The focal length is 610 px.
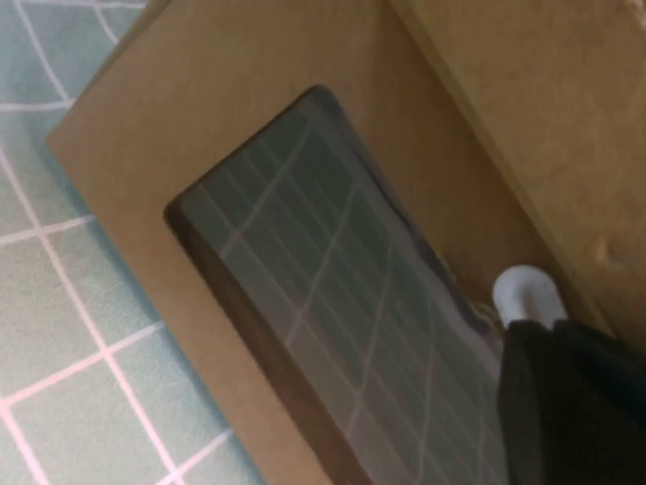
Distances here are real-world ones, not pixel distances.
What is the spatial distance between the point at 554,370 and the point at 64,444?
0.558ft

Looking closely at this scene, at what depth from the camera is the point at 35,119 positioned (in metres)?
0.25

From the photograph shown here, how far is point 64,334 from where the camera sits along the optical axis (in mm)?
216

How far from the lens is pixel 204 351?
222 mm

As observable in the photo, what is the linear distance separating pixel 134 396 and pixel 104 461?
25mm

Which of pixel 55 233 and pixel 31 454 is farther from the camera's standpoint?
pixel 55 233

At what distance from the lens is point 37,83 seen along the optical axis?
254 millimetres

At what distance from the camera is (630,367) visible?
0.09 metres

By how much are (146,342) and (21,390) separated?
4.9 centimetres

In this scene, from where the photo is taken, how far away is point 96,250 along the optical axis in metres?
0.24

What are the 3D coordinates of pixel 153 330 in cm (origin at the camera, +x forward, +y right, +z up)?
(24.0, -6.3, -3.2)

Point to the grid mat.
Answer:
[323,293]

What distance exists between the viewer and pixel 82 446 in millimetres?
202

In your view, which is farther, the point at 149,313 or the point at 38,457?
the point at 149,313

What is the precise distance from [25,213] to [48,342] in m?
0.05

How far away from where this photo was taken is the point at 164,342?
0.24 meters

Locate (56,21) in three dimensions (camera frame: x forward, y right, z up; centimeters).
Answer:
(27.6, -11.6, 10.2)

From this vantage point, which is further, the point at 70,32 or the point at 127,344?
the point at 70,32
